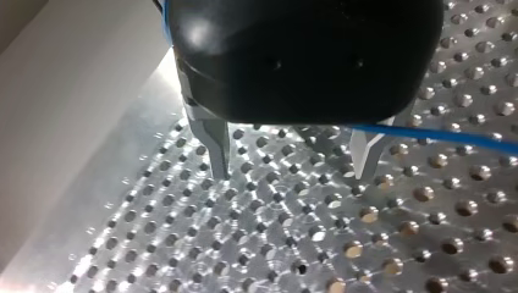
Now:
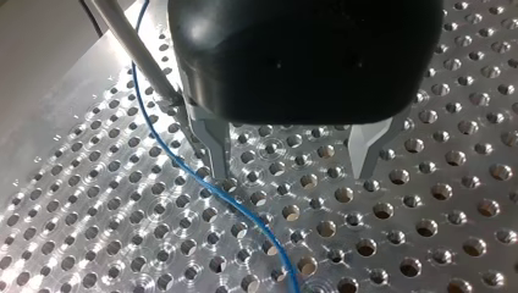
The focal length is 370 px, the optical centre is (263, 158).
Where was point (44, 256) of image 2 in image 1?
[171, 249]
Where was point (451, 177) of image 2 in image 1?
out of view
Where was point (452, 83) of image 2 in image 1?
out of view
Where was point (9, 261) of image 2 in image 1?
[135, 256]
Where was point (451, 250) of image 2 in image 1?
out of view
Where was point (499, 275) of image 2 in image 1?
out of view
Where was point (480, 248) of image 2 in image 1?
out of view
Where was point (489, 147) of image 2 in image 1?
out of view
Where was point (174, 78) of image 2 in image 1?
hidden
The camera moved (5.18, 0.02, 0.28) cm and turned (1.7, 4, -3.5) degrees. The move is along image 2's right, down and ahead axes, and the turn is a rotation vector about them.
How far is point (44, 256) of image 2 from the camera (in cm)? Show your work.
In image 1: (171, 249)
Lens distortion: small
Corrected for the turn = (171, 249) rotated by (-1.7, -4, 3.5) degrees = (136, 256)
Disparity in x = 136 − 44 = 92 px
Pixels from centre = 136 − 263 = -127 px
Depth = (focal length × move right − pixels from centre × move ahead) / disparity = (370 × 5.18 − (-127) × 0.28) / 92 = (1916.6 − (-35.56)) / 92 = 1952.16 / 92 = 21.2 cm
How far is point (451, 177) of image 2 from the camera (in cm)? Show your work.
In image 1: out of view, so can't triangulate
Depth ≈ 17.8 cm
